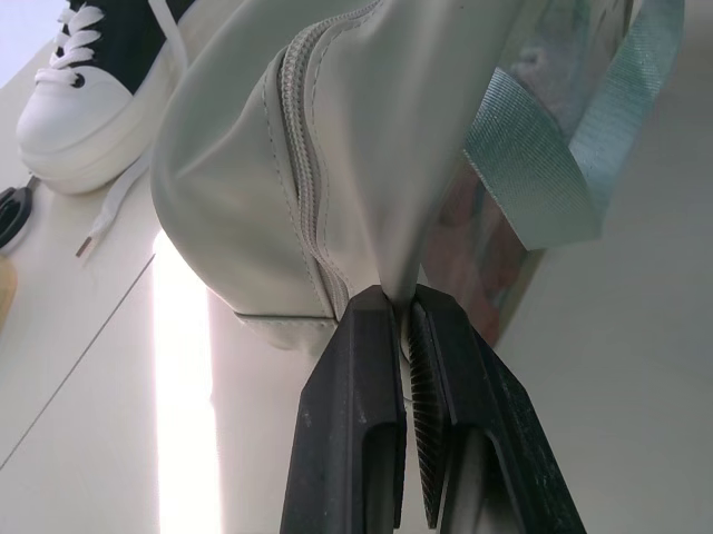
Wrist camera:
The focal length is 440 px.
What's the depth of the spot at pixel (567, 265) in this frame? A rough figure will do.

21 centimetres

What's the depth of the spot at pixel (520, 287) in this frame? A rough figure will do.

21 centimetres

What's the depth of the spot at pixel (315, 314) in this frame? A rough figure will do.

14 centimetres

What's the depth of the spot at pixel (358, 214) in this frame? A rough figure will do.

9 centimetres

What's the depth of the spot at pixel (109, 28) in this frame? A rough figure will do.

32 centimetres

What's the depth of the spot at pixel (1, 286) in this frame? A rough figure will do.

32 centimetres

